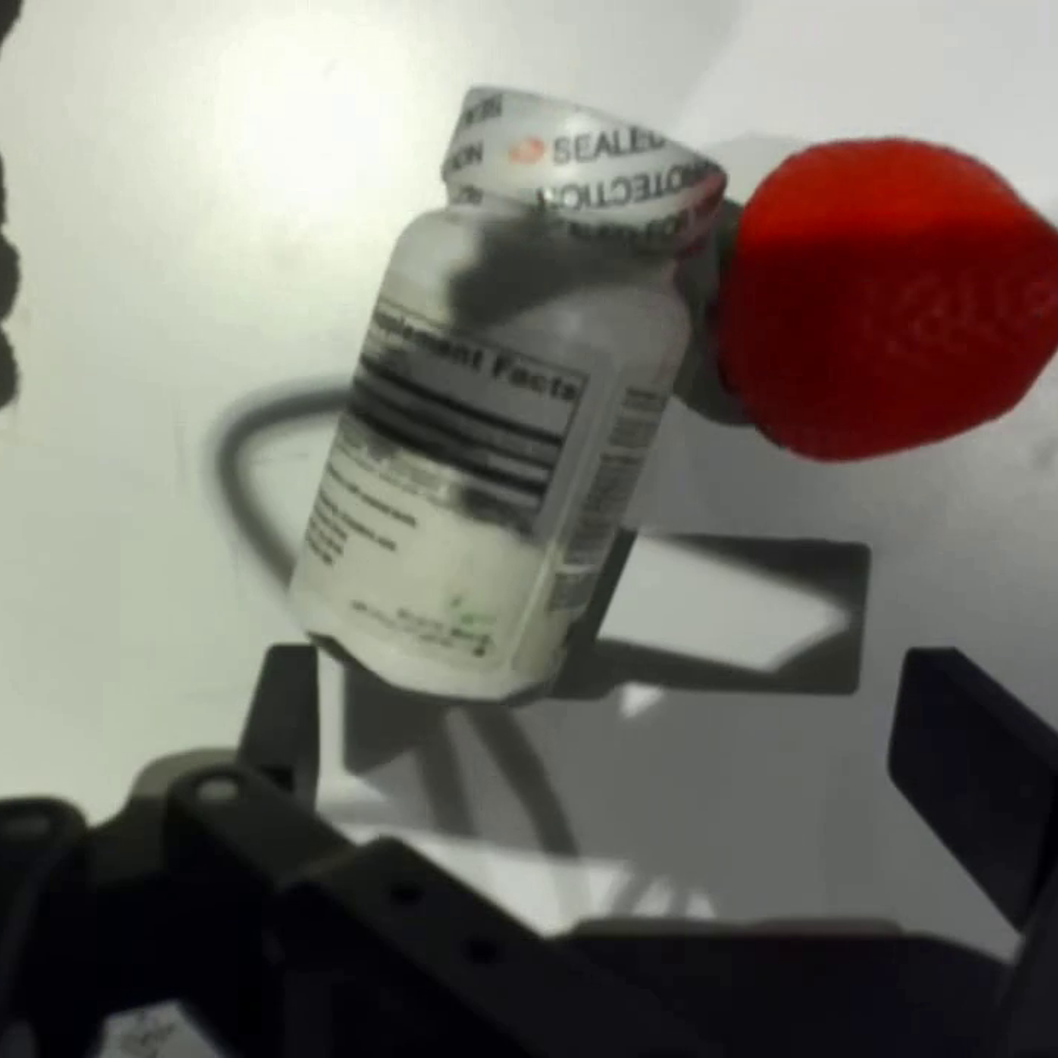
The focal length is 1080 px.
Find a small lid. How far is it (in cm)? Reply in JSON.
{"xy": [550, 156], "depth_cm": 14.1}
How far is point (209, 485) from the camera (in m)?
0.202
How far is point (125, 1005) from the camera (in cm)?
11.6
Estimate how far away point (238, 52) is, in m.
0.183
